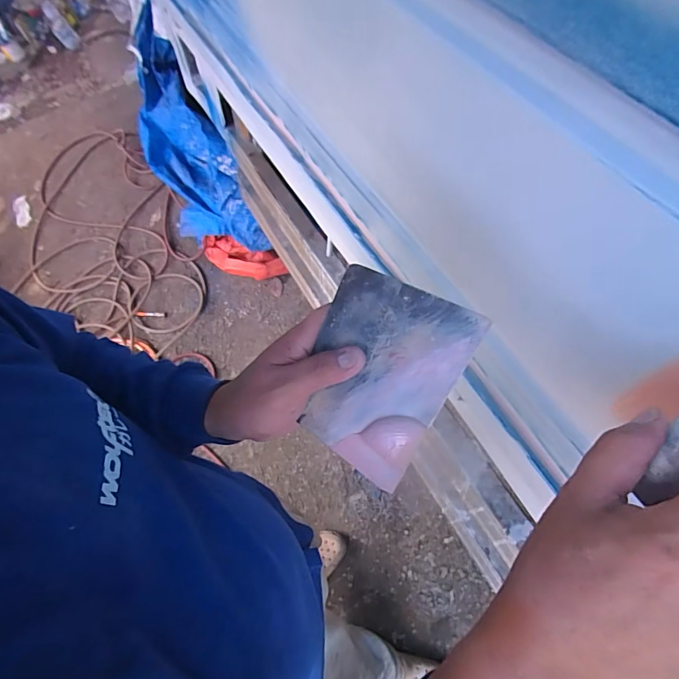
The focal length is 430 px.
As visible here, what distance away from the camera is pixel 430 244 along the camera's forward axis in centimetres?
44.9

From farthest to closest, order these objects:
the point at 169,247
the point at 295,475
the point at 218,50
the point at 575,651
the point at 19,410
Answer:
the point at 169,247
the point at 295,475
the point at 218,50
the point at 19,410
the point at 575,651

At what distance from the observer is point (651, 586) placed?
0.172m

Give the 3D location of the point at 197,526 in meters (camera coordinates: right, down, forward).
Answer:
(-0.107, 0.142, 0.316)

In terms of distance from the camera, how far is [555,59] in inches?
9.90

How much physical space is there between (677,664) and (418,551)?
1.275 m

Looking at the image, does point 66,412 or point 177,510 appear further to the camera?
point 177,510

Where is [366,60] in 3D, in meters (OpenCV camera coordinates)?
(0.025, -0.268, 0.428)

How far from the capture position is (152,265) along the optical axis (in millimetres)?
1922

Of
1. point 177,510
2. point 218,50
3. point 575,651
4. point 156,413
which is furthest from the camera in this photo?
point 218,50

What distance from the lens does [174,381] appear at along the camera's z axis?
1.167 feet

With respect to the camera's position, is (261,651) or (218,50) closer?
(261,651)

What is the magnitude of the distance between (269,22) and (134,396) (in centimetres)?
55.4

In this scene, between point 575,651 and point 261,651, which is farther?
point 261,651

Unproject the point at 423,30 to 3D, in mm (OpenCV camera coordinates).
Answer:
(64, -237, 343)

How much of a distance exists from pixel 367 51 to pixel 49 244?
2314 mm

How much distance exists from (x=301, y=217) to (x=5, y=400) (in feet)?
2.711

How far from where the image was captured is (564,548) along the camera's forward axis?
0.648 ft

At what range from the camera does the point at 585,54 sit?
9.14 inches

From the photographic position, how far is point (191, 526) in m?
0.311

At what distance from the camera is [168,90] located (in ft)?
5.092

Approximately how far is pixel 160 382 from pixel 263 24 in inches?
21.78

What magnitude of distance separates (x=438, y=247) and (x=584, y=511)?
29.3cm
